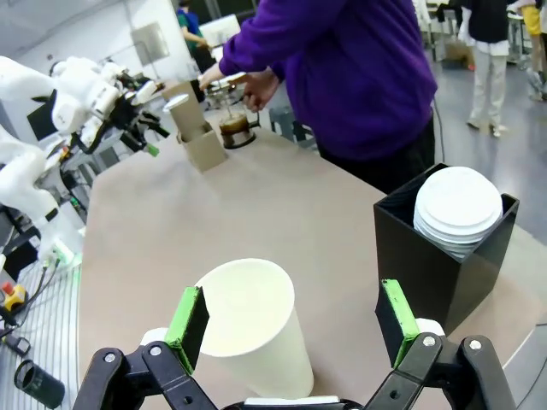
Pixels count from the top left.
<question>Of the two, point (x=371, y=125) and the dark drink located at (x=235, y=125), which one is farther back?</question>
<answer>Between point (x=371, y=125) and the dark drink located at (x=235, y=125), the greater distance from the camera belongs to the dark drink located at (x=235, y=125).</answer>
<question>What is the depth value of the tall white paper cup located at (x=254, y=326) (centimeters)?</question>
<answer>The camera depth at the tall white paper cup located at (x=254, y=326) is 27.1 cm.</answer>
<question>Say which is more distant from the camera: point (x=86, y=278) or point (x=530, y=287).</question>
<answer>Of point (x=86, y=278) and point (x=530, y=287), the more distant from the viewpoint is point (x=86, y=278).</answer>
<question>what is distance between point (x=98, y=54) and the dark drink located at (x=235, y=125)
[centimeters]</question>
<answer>The straight-line distance between point (x=98, y=54) and the dark drink located at (x=235, y=125) is 578.4 cm.</answer>
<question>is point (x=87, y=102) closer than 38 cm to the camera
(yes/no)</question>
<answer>No.</answer>
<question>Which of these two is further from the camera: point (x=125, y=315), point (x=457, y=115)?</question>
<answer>For point (x=125, y=315) versus point (x=457, y=115), the deeper object is point (x=457, y=115).</answer>
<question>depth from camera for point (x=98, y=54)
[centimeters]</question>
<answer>Along the camera's viewing axis, point (x=98, y=54) is 476.1 cm out.</answer>
